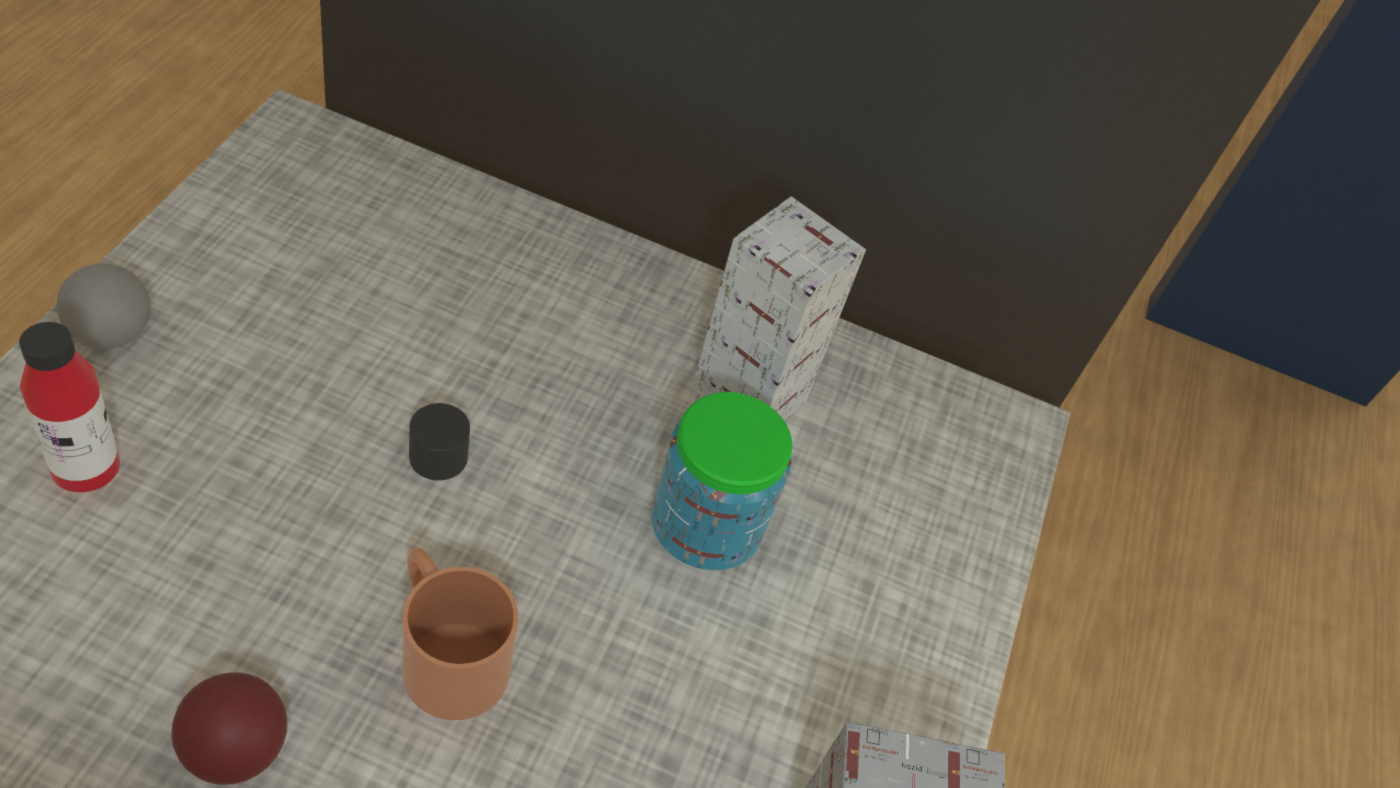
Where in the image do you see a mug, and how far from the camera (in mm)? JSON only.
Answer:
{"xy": [456, 634], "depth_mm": 898}

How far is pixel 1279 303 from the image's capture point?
81.55 inches

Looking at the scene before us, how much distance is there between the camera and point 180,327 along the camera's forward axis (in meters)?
1.021

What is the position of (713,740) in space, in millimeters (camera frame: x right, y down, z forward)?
(9, 235, 888)

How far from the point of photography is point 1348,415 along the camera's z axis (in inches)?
84.10

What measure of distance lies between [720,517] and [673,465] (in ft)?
0.160

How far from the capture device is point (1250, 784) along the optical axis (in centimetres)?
168.1

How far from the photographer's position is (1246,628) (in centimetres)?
183.3

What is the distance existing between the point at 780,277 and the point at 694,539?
0.644ft

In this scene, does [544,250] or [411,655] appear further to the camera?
[544,250]

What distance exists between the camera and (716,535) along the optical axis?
0.927 metres

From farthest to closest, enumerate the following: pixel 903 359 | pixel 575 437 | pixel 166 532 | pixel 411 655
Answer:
pixel 903 359 → pixel 575 437 → pixel 166 532 → pixel 411 655

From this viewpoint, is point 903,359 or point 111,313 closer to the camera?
point 111,313

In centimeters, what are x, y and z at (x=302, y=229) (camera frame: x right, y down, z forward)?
(-33.6, -13.9, 110.7)

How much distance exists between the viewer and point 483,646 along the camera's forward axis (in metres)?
0.896

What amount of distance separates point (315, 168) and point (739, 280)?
0.434m

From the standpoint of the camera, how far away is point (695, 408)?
91.6 cm

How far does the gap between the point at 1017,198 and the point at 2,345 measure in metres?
1.367

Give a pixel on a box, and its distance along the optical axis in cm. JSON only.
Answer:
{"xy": [777, 308], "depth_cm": 94.3}
